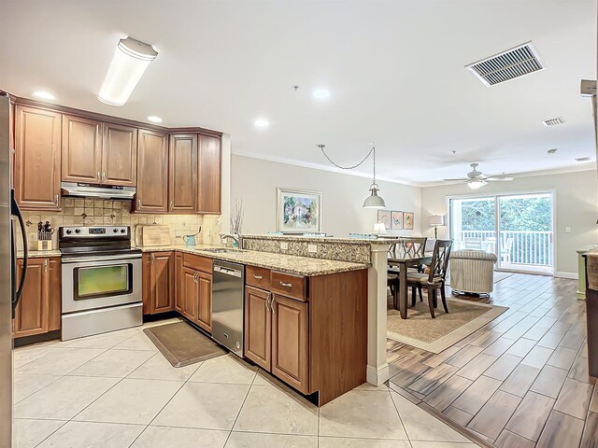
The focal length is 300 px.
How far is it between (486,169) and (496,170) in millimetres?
379

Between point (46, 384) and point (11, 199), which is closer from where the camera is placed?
point (11, 199)

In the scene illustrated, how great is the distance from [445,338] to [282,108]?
3.03m

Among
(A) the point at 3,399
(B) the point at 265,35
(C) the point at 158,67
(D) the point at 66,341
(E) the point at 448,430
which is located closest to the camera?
(A) the point at 3,399

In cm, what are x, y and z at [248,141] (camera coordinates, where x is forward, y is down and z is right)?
(477, -129, -80)

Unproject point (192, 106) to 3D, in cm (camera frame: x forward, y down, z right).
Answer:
(333, -128, -117)

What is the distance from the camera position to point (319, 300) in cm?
200

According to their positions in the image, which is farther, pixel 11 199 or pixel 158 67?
pixel 158 67

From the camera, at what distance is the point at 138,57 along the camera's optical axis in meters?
2.19

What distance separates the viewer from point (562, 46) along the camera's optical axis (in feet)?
7.20

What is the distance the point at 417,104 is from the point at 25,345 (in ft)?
15.2

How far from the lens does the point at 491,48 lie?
2225 mm

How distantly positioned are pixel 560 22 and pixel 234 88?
2481 mm

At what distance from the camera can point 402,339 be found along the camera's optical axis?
3.14 meters

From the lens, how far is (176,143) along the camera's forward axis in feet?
13.3

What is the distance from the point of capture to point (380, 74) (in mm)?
2615

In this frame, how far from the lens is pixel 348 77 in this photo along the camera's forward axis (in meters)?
2.68

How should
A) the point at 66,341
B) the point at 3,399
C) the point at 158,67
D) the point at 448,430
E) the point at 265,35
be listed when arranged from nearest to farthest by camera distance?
the point at 3,399 < the point at 448,430 < the point at 265,35 < the point at 158,67 < the point at 66,341

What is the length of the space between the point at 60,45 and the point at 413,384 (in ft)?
11.7

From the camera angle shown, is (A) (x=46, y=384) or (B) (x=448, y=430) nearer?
(B) (x=448, y=430)

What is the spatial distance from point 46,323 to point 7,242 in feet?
7.66

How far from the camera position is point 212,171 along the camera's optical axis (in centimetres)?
418

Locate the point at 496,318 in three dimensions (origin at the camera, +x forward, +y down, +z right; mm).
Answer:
(3824, 1190, 2480)
